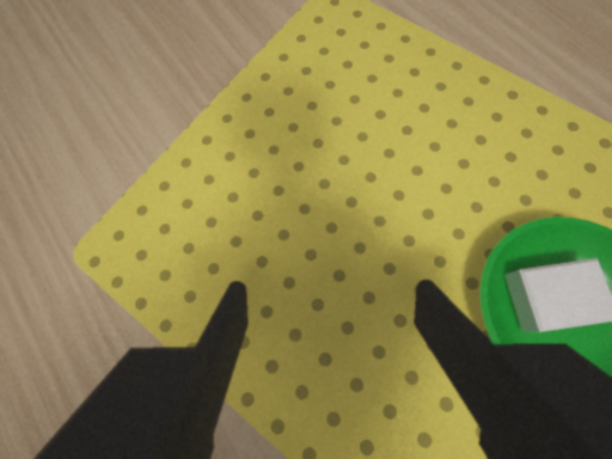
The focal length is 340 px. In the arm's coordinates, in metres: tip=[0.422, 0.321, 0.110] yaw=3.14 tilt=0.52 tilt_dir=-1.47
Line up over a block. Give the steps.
Block: pixel (561, 295)
Spot straight below the gripper: (330, 311)
Error right in the image ≈ 0.094 m
Error up in the image ≈ 0.003 m
Image right, in the arm's axes = (cos(yaw), sin(yaw)) = (cos(3.14), sin(3.14)) = (-1.000, 0.002)
Image up, in the arm's axes = (-sin(yaw), cos(yaw)) = (-0.002, -1.000)
Move = error right × image right + error up × image up = 0.094 × (-1.000, 0.002) + 0.003 × (-0.002, -1.000) = (-0.094, -0.003) m
Target = tip + move = (0.422, 0.321) + (-0.094, -0.003) = (0.328, 0.318) m
Distance to move = √((-0.094)² + (-0.003)²) = 0.094 m
Lined up already (within 0.02 m)? 0.094 ≥ 0.02, so no
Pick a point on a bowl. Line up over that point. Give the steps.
Bowl: pixel (543, 251)
Spot straight below the gripper: (330, 311)
Error right in the image ≈ 0.100 m
Error up in the image ≈ 0.025 m
Image right, in the arm's axes = (cos(yaw), sin(yaw)) = (cos(3.14), sin(3.14)) = (-1.000, 0.002)
Image up, in the arm's axes = (-sin(yaw), cos(yaw)) = (-0.002, -1.000)
Move = error right × image right + error up × image up = 0.100 × (-1.000, 0.002) + 0.025 × (-0.002, -1.000) = (-0.100, -0.025) m
Target = tip + move = (0.422, 0.321) + (-0.100, -0.025) = (0.322, 0.296) m
Distance to move = √((-0.100)² + (-0.025)²) = 0.103 m
Lined up already (within 0.02 m)? 0.103 ≥ 0.02, so no
